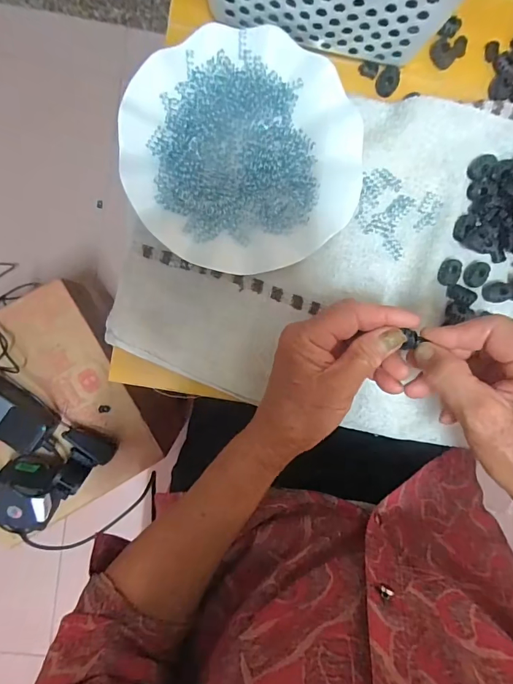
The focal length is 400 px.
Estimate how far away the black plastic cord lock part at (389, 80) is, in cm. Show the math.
Endpoints: (387, 65), (387, 97)
Real size ≈ 2.7 cm
Size in pixels = 97 - 65 = 32 px
Depth = focal length * real size / size in pixels = 400 * 2.7 / 32 = 33.8 cm
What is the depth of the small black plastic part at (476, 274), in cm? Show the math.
Endpoints: (463, 274), (489, 274)
Real size ≈ 2.2 cm
Size in pixels = 489 - 463 = 26 px
Depth = focal length * real size / size in pixels = 400 * 2.2 / 26 = 33.8 cm
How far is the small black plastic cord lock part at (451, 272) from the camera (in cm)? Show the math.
Endpoints: (449, 258), (449, 285)
Real size ≈ 2.3 cm
Size in pixels = 285 - 258 = 27 px
Depth = focal length * real size / size in pixels = 400 * 2.3 / 27 = 34.1 cm
